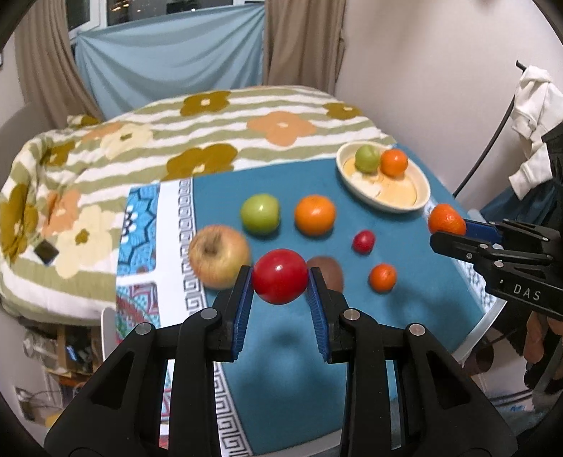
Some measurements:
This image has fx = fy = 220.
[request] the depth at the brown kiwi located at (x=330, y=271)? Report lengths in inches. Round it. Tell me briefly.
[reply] The depth of the brown kiwi located at (x=330, y=271) is 10in.
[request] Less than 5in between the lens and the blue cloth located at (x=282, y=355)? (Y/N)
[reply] N.
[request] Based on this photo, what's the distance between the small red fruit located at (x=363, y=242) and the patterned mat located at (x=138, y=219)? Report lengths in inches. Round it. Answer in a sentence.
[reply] Measured point to point, the small red fruit located at (x=363, y=242) and the patterned mat located at (x=138, y=219) are 14in apart.
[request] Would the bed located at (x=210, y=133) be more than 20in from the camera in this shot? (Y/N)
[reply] Y.
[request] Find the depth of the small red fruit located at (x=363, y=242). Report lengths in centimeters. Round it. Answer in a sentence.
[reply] The range from the camera to the small red fruit located at (x=363, y=242) is 29cm.
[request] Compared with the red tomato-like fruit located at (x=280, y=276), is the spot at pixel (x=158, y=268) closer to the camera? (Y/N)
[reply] N.
